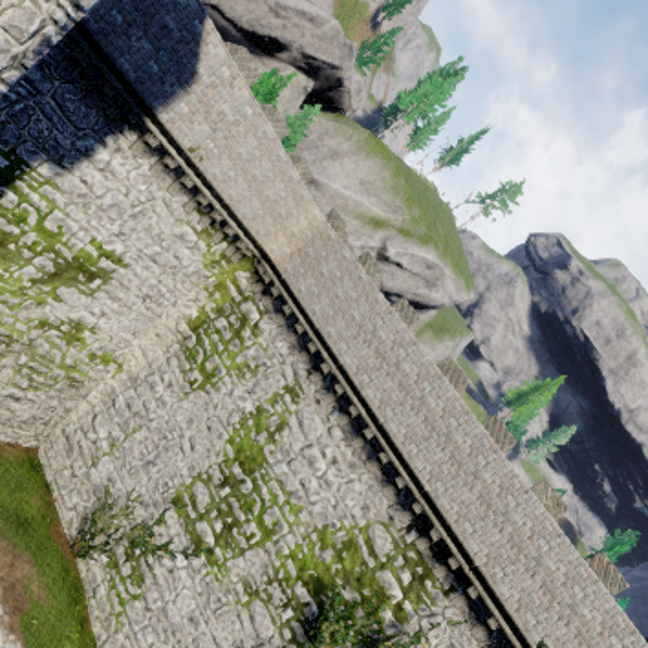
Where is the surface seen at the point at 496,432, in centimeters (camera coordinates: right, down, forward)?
(655, 426, 2253)

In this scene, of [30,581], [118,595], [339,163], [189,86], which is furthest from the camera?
[339,163]

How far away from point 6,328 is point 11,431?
208 inches

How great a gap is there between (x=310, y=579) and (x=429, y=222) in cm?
5461

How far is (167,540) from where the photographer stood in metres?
20.9

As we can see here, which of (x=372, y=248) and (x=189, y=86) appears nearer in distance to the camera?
(x=189, y=86)

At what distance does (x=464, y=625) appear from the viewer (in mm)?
16788

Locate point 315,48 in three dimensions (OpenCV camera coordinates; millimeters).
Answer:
(-1056, -24895, 60108)

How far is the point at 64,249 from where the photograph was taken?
1928 centimetres

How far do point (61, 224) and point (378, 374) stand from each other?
1135 cm

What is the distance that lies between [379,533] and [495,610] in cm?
416

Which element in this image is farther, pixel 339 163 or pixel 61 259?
pixel 339 163

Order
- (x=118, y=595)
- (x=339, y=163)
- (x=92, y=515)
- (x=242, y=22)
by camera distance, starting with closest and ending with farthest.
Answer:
1. (x=118, y=595)
2. (x=92, y=515)
3. (x=242, y=22)
4. (x=339, y=163)

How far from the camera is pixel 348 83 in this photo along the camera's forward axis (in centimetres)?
6345

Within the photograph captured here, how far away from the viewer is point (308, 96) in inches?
2599

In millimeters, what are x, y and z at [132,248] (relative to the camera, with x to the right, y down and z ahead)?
(-6711, -2540, 20761)

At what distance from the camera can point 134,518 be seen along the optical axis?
2164cm

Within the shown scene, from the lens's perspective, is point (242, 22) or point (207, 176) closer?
point (207, 176)

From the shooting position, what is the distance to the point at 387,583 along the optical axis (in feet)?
58.8

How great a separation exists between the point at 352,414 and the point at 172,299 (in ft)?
29.1

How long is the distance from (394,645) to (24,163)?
1766cm

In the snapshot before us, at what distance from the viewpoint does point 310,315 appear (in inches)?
872

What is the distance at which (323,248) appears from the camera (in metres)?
23.2
